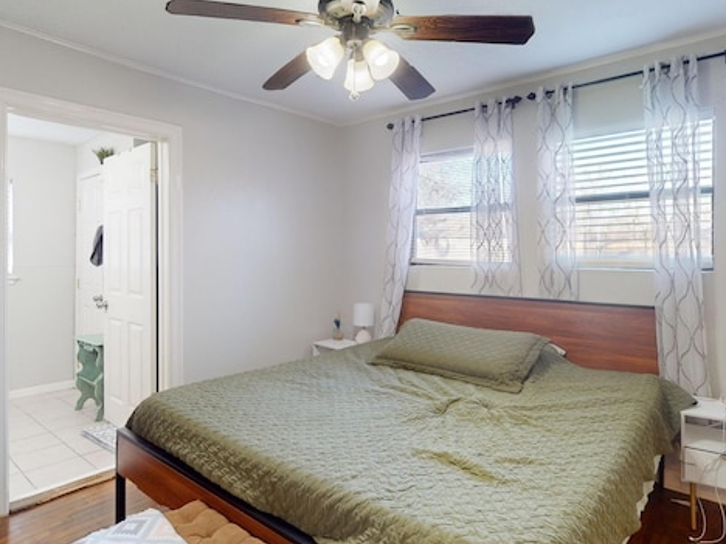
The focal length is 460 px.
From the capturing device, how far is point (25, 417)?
414cm

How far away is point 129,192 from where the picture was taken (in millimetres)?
3499

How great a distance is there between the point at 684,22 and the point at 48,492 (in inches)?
168

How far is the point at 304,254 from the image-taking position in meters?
4.00

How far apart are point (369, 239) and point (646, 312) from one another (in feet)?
7.41

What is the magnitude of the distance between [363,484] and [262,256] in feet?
8.28

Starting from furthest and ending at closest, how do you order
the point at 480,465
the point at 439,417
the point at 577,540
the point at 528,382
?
the point at 528,382
the point at 439,417
the point at 480,465
the point at 577,540

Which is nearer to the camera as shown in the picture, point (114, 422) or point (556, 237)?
point (556, 237)

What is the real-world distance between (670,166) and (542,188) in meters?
0.74

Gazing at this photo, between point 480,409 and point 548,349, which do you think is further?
point 548,349

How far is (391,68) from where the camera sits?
71.1 inches

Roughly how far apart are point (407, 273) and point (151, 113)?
207cm

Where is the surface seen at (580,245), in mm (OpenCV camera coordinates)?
(1382, -167, 2804)

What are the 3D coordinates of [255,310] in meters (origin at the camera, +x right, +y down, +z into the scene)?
(-0.81, 0.29, 3.66)

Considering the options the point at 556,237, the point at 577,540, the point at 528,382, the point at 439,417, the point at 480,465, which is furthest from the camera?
the point at 556,237

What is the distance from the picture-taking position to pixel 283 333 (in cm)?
386

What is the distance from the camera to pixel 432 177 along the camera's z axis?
3.62m

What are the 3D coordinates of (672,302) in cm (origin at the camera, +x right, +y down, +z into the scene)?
(170, 17, 239)

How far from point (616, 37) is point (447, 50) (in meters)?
0.92

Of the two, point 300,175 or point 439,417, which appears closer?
point 439,417

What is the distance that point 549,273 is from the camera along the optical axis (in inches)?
114

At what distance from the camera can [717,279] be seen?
2.33 meters

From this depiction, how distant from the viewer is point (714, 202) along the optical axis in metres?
2.33
